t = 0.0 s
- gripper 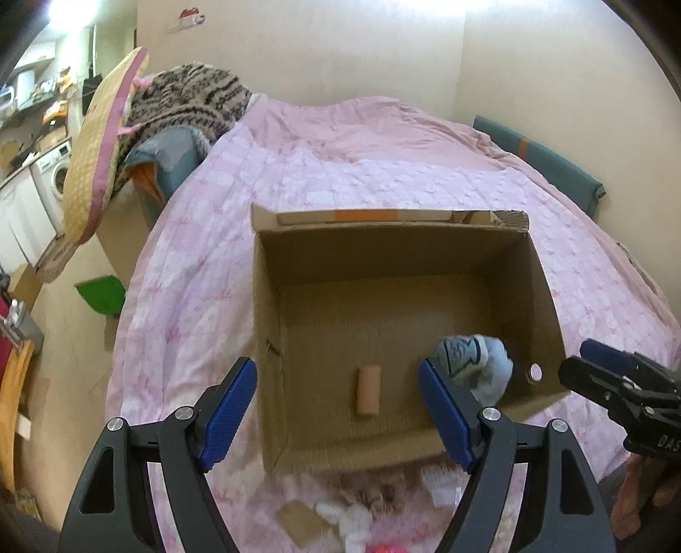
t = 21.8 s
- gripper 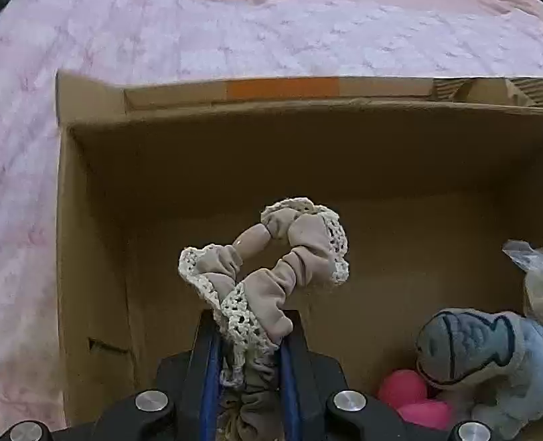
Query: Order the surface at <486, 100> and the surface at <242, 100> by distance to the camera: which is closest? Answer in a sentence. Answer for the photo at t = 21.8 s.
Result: Of the surface at <486, 100> and the surface at <242, 100>, the camera is closer to the surface at <486, 100>.
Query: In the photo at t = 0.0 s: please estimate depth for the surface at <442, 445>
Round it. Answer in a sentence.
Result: The surface at <442, 445> lies at roughly 6 inches from the camera.
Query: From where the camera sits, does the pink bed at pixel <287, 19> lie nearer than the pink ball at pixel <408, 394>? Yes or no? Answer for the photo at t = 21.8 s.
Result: no
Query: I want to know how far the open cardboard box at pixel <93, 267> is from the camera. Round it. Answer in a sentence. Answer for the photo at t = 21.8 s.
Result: Measured from the camera, the open cardboard box at pixel <93, 267> is 7 inches away.
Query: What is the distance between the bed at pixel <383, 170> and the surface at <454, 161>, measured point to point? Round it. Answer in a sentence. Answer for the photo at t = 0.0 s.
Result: Taking depth into account, the bed at pixel <383, 170> and the surface at <454, 161> are 16 inches apart.
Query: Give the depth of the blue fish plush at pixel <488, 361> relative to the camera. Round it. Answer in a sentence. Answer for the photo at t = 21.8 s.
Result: The blue fish plush at pixel <488, 361> lies at roughly 7 inches from the camera.
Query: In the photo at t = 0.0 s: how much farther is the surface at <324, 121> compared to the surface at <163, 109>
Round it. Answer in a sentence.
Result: Seen from the camera, the surface at <324, 121> lies further off than the surface at <163, 109> by about 26 inches.
